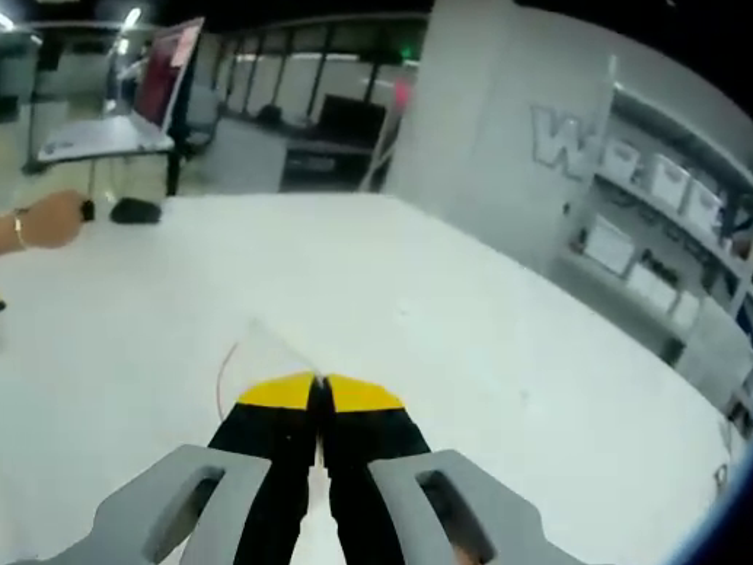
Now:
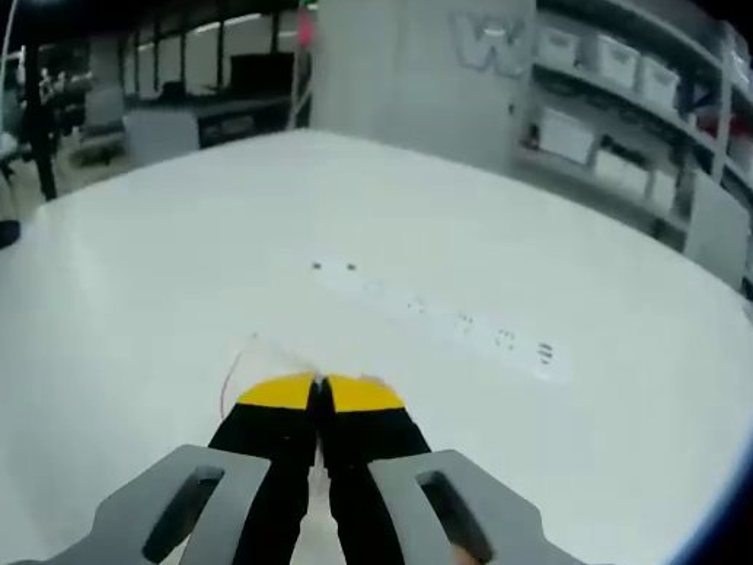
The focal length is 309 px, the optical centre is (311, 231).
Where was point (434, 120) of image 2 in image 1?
[496, 205]
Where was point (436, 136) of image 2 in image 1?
[494, 220]
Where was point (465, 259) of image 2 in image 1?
[488, 332]
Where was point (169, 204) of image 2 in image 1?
[292, 237]
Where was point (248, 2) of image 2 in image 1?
[352, 44]
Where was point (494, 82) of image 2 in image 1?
[558, 180]
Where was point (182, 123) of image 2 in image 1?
[273, 148]
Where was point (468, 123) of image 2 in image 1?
[526, 214]
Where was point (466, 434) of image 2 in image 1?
[466, 421]
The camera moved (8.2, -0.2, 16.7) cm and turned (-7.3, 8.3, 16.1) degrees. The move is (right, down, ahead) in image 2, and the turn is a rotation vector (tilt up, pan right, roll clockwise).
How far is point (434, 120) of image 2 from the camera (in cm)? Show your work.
Match in image 1: (496, 205)
Lens distortion: too large to triangulate
Estimated depth ~ 228.1 cm
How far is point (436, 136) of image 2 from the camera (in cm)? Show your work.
Match in image 1: (494, 220)
Lens distortion: too large to triangulate
Estimated depth ~ 231.5 cm
